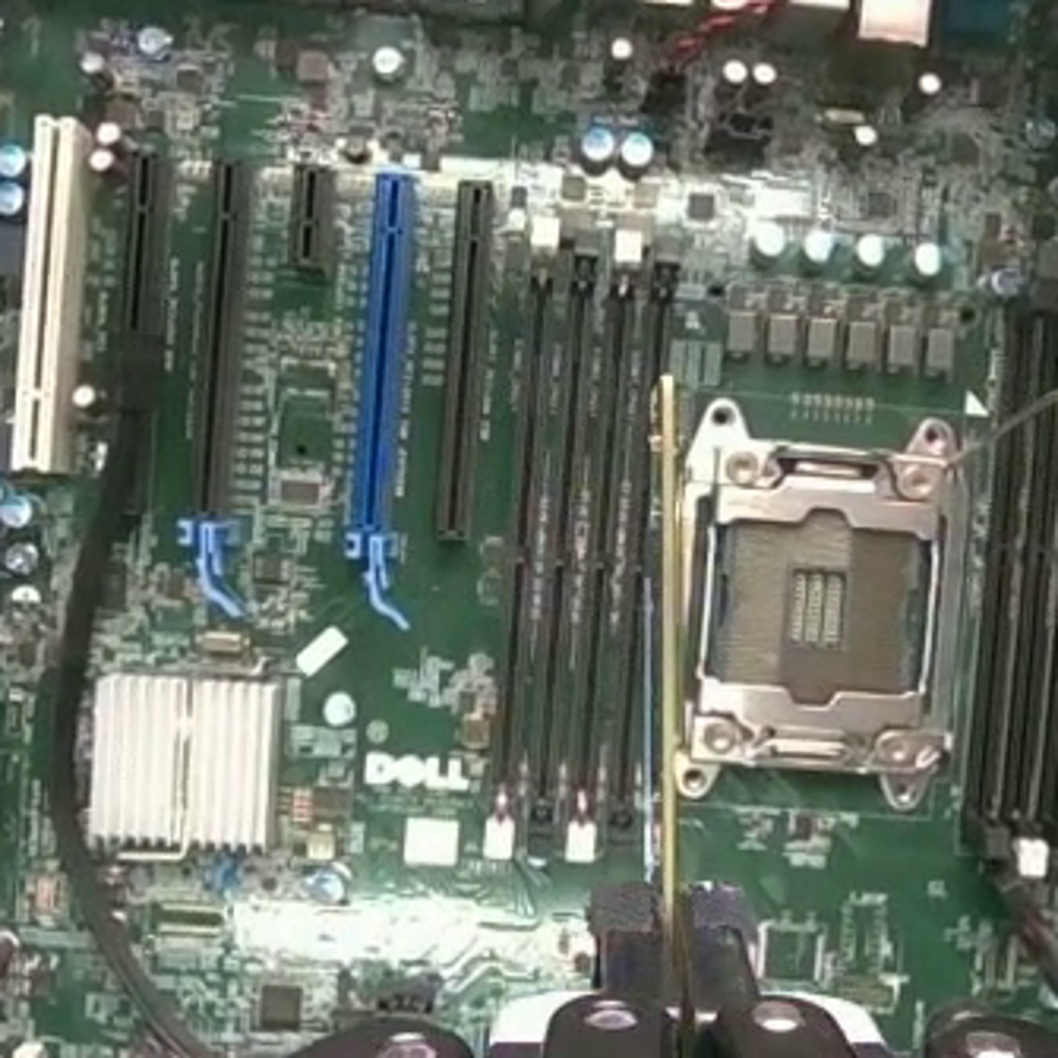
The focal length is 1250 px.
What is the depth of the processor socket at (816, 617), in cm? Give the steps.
Physical size ≈ 8.3 cm
Edges: (807, 769), (827, 448)
Apparent size = sqrt((827 - 807)^2 + (769 - 448)^2) = 322 px
Depth = focal length * physical size / apparent size = 1250 * 8.3 / 322 = 32.2 cm
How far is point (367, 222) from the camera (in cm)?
31.6
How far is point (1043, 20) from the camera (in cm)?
32.3
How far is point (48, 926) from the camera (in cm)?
31.8
